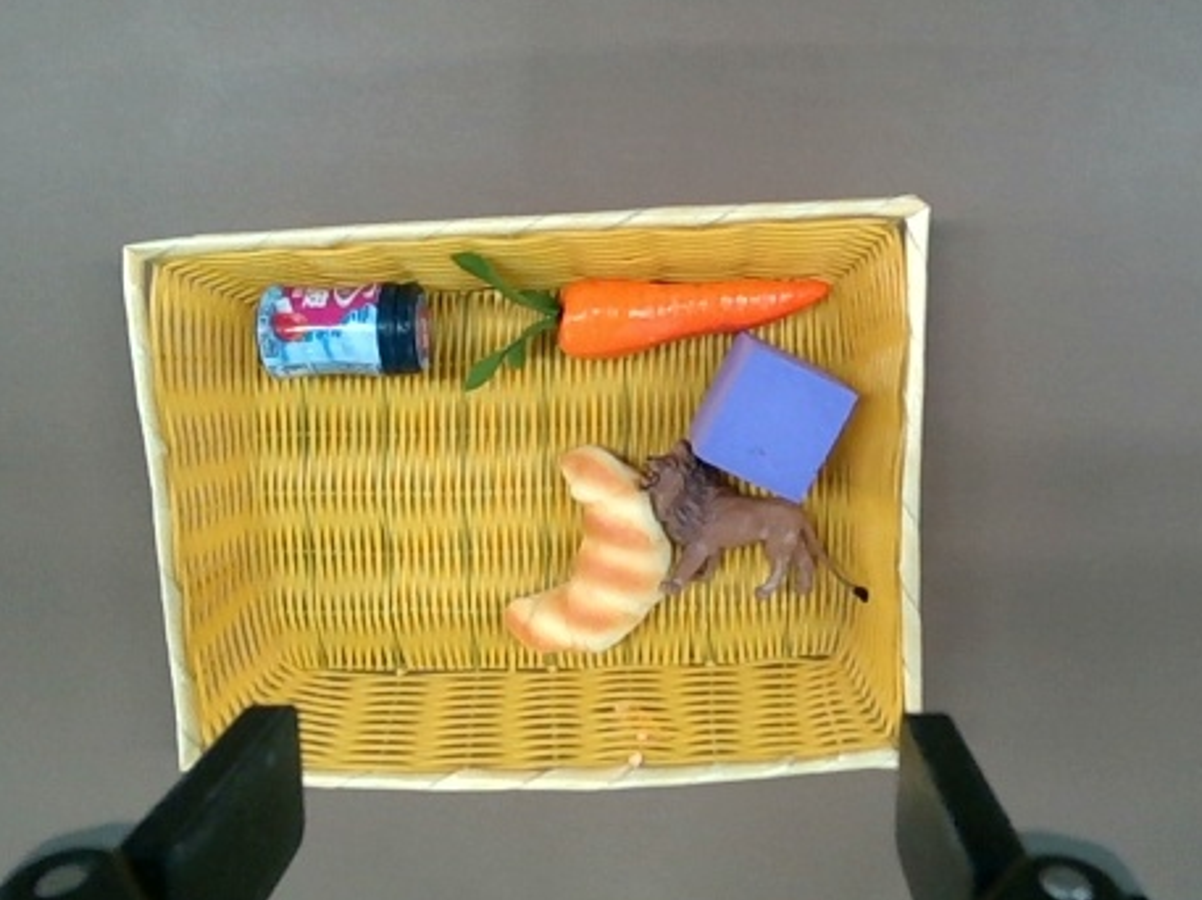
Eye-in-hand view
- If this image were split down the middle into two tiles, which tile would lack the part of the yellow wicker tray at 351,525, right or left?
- right
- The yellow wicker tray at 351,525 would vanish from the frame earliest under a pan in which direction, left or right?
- right
